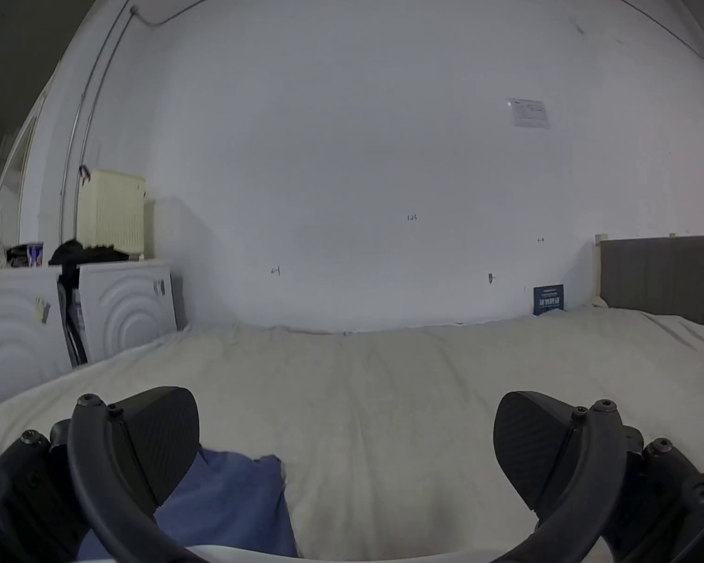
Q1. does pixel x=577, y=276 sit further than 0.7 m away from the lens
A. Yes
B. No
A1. A. Yes

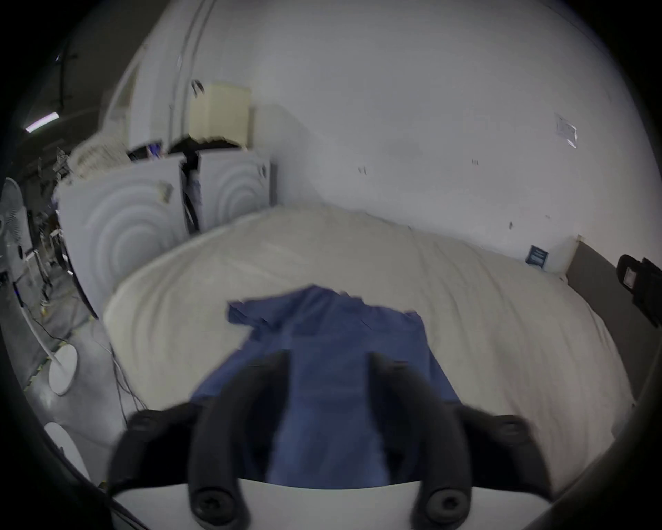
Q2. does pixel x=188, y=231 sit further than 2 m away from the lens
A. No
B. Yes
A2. A. No

